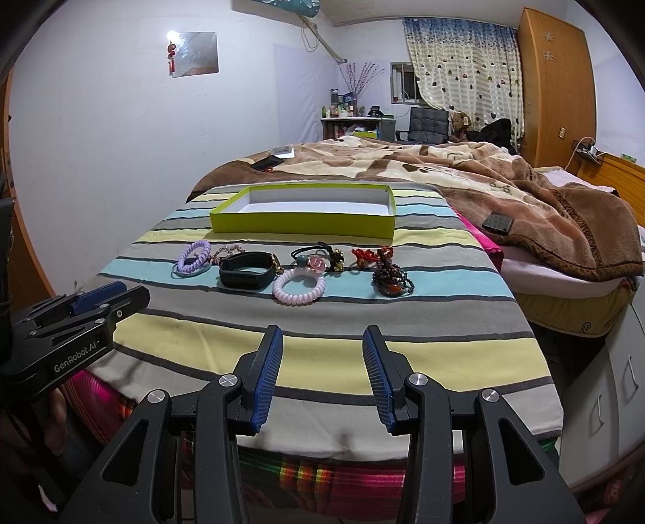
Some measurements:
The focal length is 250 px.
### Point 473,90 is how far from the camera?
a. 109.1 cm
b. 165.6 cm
b

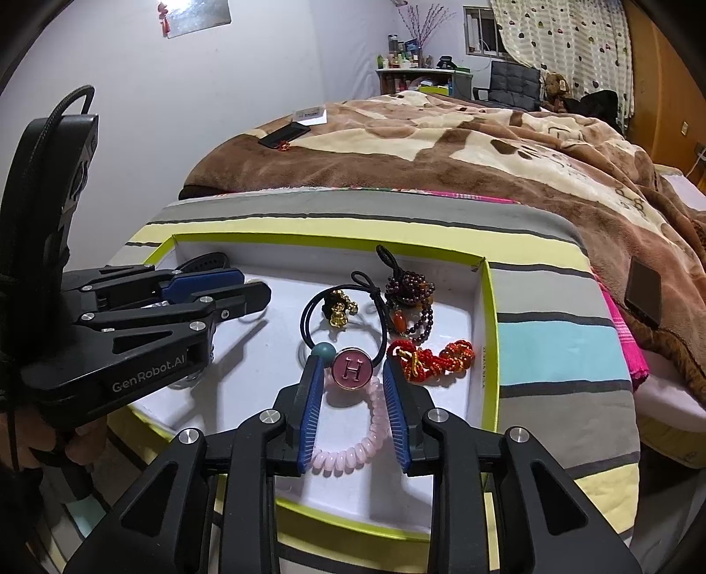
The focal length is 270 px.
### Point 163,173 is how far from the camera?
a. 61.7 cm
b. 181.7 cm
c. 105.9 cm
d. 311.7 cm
c

